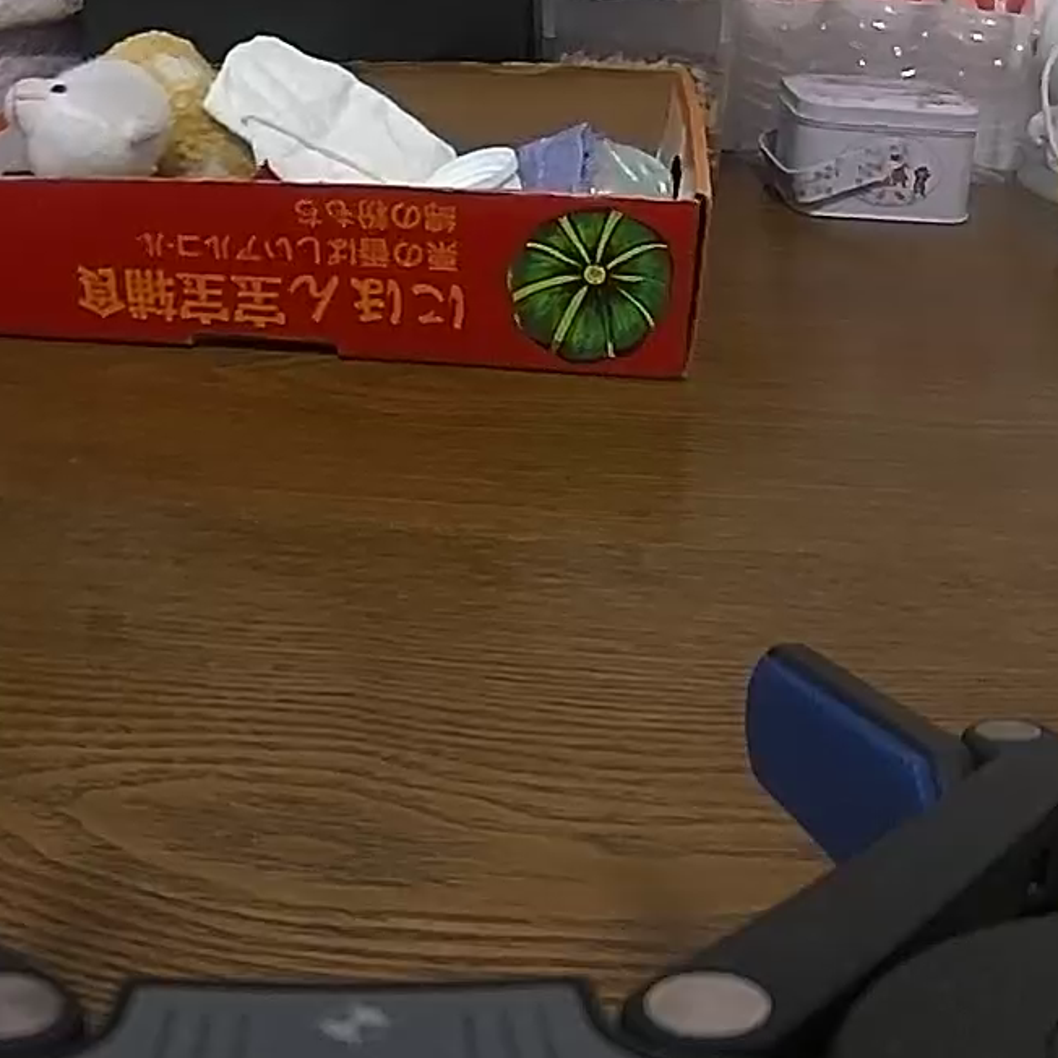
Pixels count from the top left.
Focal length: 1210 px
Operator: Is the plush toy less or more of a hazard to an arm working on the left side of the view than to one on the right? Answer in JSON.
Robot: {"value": "more"}
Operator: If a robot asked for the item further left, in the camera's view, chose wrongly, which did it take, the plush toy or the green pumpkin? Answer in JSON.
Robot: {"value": "the green pumpkin"}
